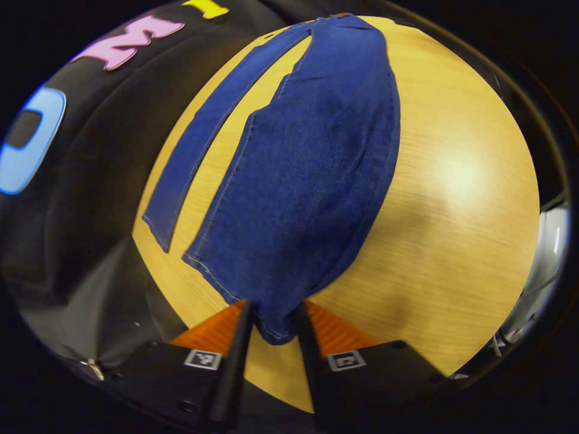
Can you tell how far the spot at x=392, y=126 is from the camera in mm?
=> 124
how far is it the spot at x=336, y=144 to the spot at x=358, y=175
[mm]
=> 39
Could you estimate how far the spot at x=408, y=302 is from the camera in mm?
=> 96
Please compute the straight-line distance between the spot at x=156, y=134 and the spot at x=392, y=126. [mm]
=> 572
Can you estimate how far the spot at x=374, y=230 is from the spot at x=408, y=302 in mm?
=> 61
